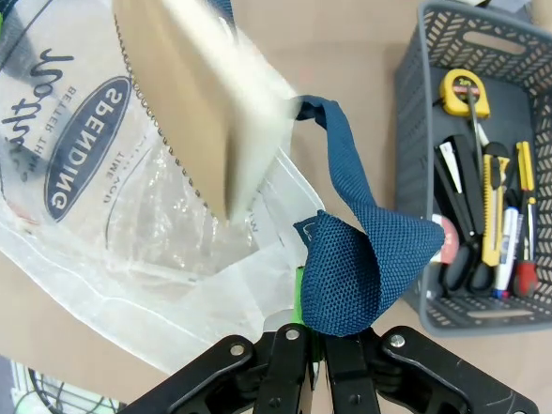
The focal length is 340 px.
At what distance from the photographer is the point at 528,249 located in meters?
0.35

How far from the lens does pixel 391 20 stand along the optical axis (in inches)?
15.44

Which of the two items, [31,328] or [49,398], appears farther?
[49,398]

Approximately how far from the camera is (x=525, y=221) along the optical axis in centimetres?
35.1

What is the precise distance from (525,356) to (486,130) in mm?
299

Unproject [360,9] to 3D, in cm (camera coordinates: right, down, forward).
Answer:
(11.0, -26.4, 39.5)

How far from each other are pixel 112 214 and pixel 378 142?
0.33 meters

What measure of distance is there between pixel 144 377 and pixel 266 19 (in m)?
0.48

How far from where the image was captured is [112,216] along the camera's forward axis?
38.0 cm

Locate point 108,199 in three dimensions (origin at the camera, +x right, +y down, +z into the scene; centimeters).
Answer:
(-20.5, -1.0, 38.3)

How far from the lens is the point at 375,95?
15.12 inches

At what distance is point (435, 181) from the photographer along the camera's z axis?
1.187 feet

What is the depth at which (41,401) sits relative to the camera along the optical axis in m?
0.78

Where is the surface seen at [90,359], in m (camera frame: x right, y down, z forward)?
(-0.239, 0.193, 0.363)

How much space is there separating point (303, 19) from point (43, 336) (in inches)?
21.84

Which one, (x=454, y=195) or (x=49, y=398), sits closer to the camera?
(x=454, y=195)

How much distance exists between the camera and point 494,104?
376 mm

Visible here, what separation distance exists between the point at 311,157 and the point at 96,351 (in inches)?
14.11

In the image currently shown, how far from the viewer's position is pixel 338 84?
38.7cm

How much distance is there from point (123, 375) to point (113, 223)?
19.0cm

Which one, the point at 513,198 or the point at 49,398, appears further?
the point at 49,398
